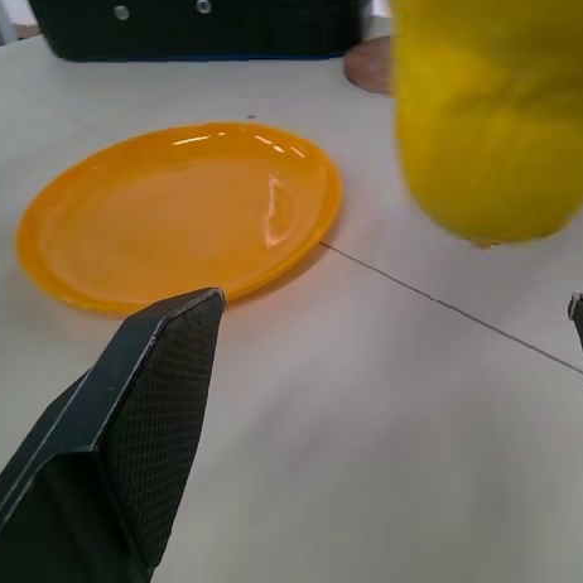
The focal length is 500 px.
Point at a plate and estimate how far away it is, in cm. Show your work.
Position in the image: (235, 222)
Opposite edges: (17, 238), (339, 195)
Size in the image = √((339 − 17)² + (238 − 195)²) = 325 px
True size ≈ 20.5 cm
Distance from the camera = focal length × true size ÷ size in the image = 500 × 20.5 ÷ 325 = 31.5 cm
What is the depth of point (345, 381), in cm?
23.1
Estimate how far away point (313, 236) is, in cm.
28.9
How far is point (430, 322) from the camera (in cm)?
25.6
